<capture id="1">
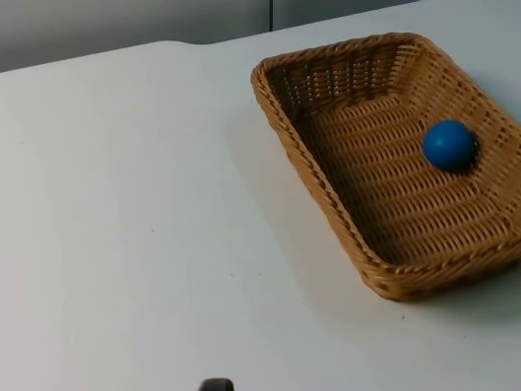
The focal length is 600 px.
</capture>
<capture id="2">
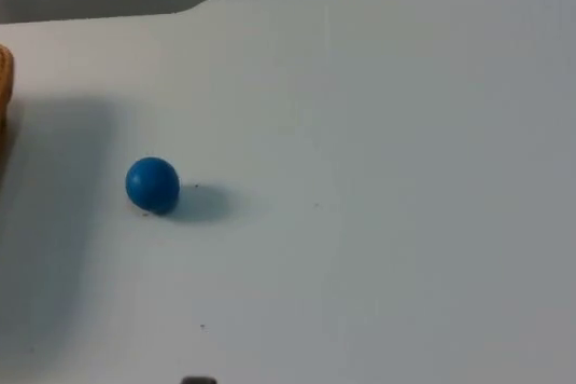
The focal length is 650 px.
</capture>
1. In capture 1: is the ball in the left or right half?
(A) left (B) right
(B) right
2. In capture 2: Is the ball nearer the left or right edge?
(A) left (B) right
(A) left
